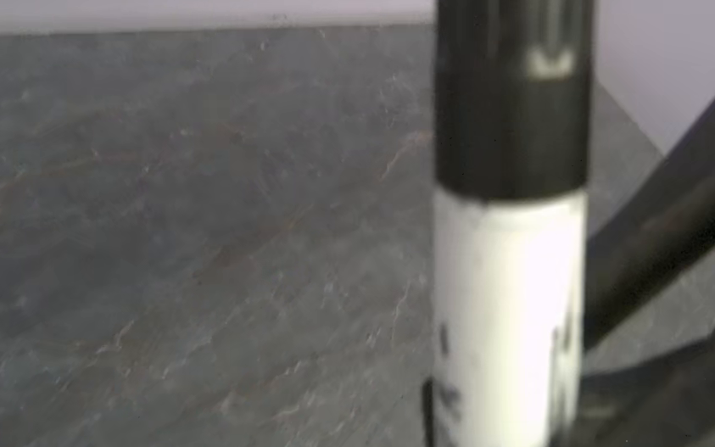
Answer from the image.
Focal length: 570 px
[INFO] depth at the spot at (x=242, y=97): 497 mm
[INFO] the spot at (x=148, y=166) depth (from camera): 435 mm
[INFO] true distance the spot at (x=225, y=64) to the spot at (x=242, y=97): 39 mm
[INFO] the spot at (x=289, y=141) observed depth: 482 mm
